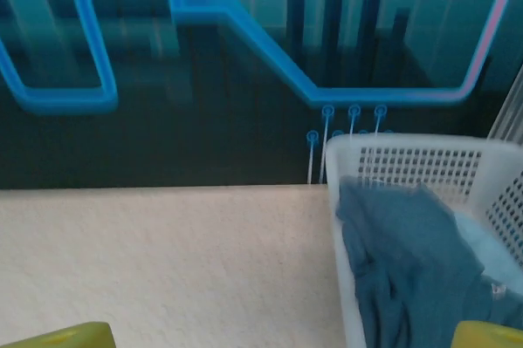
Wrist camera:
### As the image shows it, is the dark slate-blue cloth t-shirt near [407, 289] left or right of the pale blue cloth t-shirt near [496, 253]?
left

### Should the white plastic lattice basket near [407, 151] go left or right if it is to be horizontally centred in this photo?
left

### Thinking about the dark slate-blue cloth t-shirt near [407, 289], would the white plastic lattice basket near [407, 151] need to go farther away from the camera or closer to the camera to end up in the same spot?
closer

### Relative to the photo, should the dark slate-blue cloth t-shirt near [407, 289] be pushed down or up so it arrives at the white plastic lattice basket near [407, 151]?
up

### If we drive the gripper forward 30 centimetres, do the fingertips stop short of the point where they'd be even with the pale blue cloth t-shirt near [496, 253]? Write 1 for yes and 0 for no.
0

